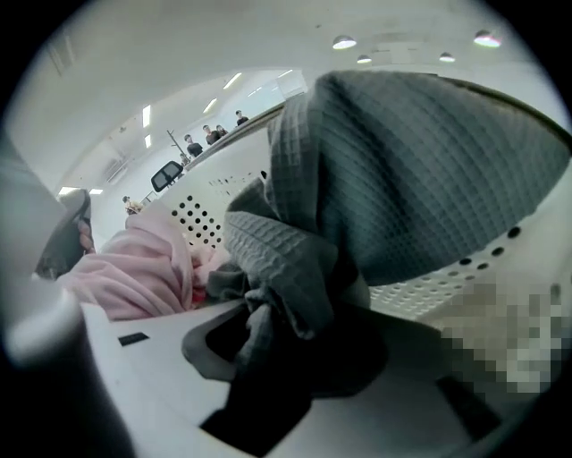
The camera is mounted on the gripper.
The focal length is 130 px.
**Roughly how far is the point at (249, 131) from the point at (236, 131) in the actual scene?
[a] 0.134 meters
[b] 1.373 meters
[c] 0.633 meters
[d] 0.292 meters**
[a]

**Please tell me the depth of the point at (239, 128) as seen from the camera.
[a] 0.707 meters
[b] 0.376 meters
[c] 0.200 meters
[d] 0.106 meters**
[a]

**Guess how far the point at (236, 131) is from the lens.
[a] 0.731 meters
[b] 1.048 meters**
[a]

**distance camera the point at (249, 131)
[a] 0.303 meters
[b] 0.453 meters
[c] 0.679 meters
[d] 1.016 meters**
[c]

